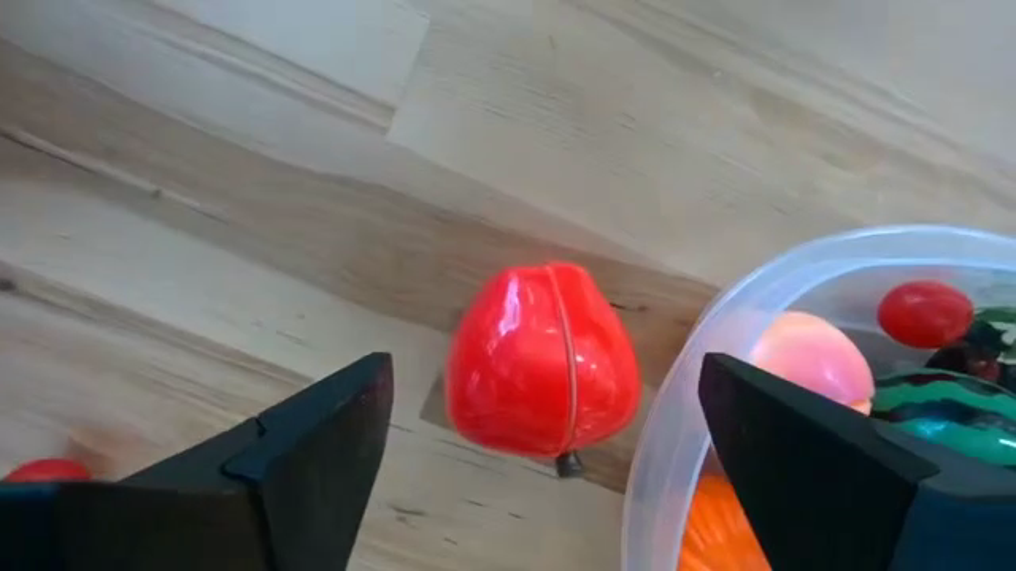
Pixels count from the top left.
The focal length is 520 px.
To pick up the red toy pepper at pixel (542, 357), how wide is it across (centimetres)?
5.7
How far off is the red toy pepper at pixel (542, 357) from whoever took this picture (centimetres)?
14.5
